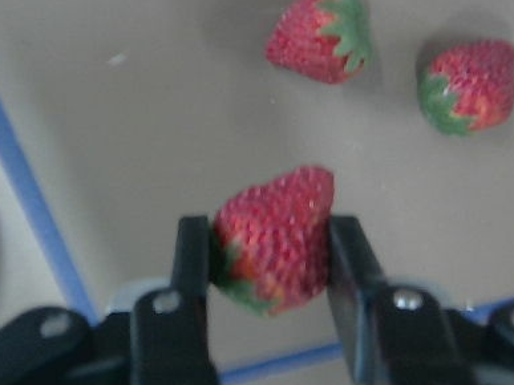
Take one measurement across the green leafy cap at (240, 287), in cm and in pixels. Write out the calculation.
Physical span: about 2.1 cm
Edges: (210, 241), (259, 315)
Apparent span = sqrt((259 - 210)^2 + (315 - 241)^2) = 89 px
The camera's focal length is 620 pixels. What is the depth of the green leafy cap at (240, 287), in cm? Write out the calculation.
Depth = focal length * physical span / apparent span = 620 * 2.1 / 89 = 14.6 cm
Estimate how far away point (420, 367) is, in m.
0.086
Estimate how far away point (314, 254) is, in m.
0.145
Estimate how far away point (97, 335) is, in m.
0.110
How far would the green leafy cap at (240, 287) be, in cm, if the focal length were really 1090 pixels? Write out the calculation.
Depth = focal length * physical span / apparent span = 1090 * 2.1 / 89 = 25.7 cm
